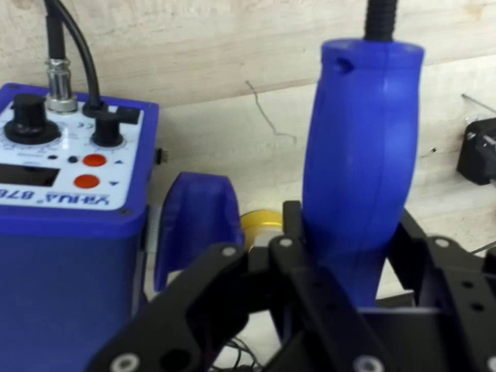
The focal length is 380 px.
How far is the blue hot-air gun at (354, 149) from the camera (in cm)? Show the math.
Real size ~ 3.6 cm
Edge pixels: (308, 142), (415, 158)
Apparent size = sqrt((415 - 308)**2 + (158 - 142)**2) = 108 px
Distance = focal length * real size / apparent size = 380 * 3.6 / 108 = 12.7 cm
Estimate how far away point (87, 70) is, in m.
0.242
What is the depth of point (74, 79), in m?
0.267
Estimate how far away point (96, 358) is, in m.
0.079
